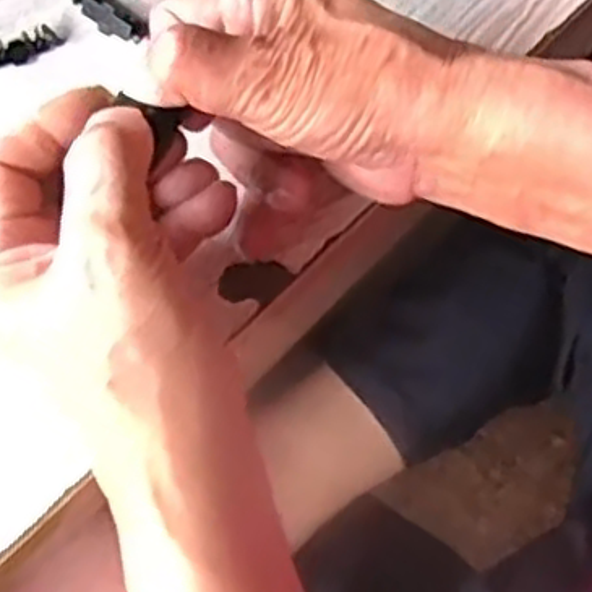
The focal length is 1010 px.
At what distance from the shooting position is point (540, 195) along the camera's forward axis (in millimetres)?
335

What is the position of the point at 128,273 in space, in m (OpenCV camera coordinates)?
(-0.047, -0.007, 0.282)

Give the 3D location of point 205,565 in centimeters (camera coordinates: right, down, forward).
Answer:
(-2.6, 7.6, 29.0)

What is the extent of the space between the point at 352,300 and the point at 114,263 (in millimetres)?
300

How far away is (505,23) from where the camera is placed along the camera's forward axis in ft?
1.39

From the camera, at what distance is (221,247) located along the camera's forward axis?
1.251ft

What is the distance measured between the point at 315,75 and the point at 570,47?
0.20 m

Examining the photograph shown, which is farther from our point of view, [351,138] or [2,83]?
[2,83]

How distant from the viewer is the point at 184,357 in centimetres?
28.9

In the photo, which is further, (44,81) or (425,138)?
(44,81)

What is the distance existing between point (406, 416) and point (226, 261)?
22.3 centimetres

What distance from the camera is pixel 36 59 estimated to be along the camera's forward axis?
1.357 feet

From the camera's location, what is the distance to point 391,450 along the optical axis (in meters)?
0.57

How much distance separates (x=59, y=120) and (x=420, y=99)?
0.387ft

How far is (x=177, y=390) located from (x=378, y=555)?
33.8 centimetres

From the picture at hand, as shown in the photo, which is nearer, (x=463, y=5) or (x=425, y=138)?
(x=425, y=138)

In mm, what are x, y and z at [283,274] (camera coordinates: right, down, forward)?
(-5, -8, 385)

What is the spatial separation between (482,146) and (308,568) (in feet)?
1.12

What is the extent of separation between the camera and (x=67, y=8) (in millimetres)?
422

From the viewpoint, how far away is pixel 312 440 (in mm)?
555

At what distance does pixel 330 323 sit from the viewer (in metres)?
0.57
